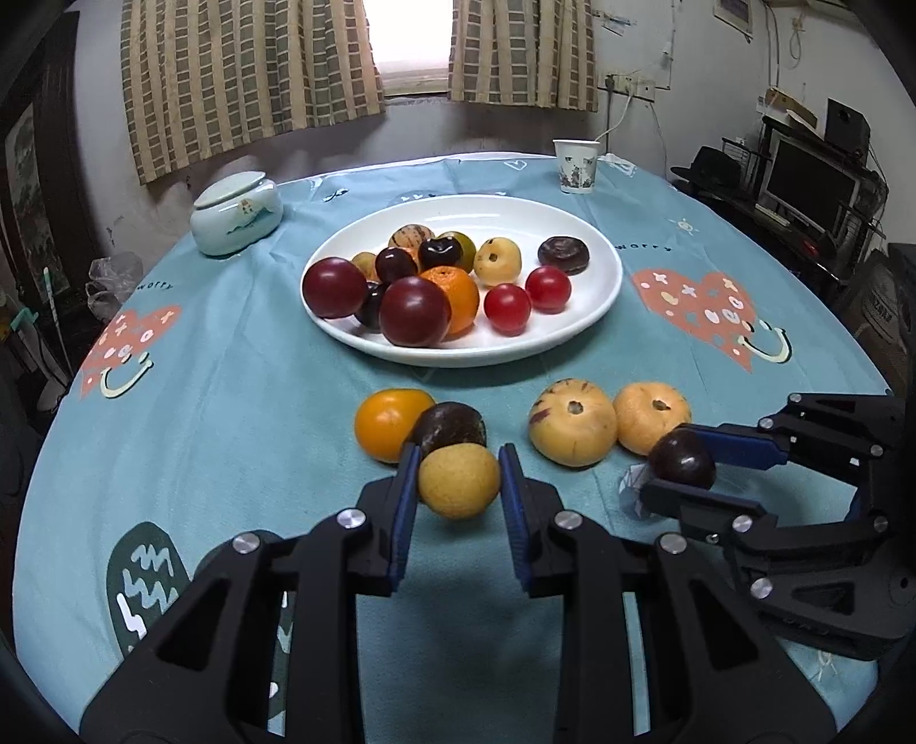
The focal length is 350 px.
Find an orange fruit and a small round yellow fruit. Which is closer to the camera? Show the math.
Orange fruit: pixel (390, 422), depth ≈ 15.5 cm
Small round yellow fruit: pixel (458, 481), depth ≈ 10.1 cm
Depths: 10.1 < 15.5
Closer: small round yellow fruit
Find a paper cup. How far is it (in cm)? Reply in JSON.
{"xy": [577, 166], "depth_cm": 43.8}
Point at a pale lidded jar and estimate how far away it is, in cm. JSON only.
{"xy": [238, 212], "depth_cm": 34.0}
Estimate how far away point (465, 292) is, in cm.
21.8
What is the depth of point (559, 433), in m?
0.156
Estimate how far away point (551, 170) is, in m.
0.529
